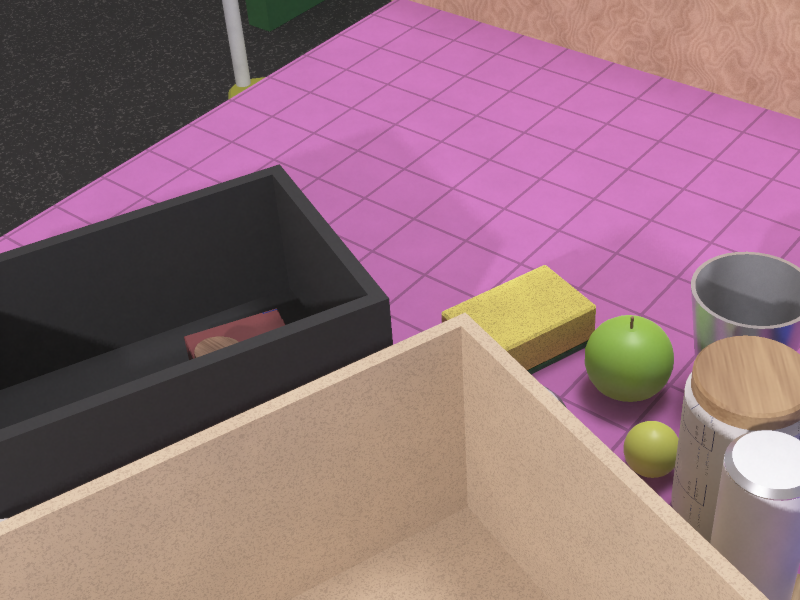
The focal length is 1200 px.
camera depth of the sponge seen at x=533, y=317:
93.4 centimetres
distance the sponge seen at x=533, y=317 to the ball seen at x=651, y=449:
15.5 centimetres
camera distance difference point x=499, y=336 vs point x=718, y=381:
18.0 centimetres
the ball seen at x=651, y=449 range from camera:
82.9 centimetres
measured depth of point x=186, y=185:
118.0 centimetres
